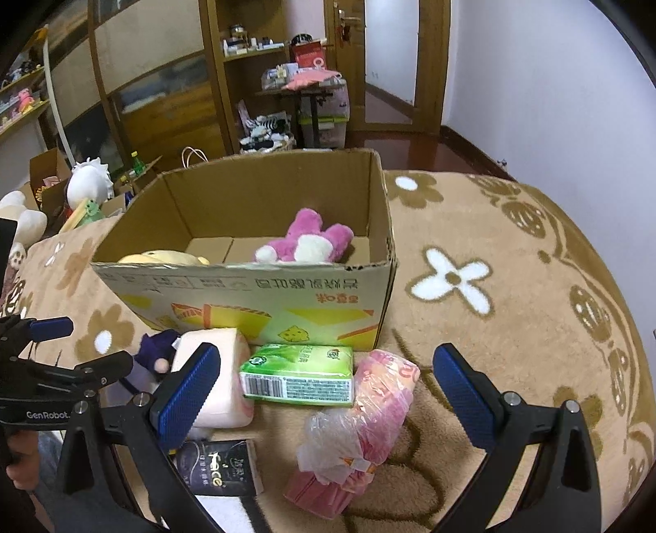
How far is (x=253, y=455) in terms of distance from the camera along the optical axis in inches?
5.75

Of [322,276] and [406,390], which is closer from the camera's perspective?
[322,276]

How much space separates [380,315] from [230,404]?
0.366 feet

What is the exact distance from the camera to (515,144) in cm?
102.5

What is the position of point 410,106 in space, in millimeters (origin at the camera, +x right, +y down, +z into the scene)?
(659, -1311, 1617)

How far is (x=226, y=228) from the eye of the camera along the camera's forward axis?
0.970 ft

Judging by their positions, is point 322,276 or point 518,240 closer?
point 322,276

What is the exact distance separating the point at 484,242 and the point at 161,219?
39.0 cm

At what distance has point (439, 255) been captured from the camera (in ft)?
0.866

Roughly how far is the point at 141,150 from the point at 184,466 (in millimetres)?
1648

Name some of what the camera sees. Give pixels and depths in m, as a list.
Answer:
- pink plush (306, 244): 0.225 m
- green tissue pack (297, 373): 0.150 m

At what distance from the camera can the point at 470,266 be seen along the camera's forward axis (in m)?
0.248

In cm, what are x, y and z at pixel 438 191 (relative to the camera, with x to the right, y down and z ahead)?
(16.9, -12.3, 34.6)

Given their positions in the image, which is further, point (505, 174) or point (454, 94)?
point (454, 94)

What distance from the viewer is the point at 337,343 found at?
197 millimetres

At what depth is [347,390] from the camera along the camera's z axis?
146 millimetres

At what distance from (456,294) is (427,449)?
0.484 ft

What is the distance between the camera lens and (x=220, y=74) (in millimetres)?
835
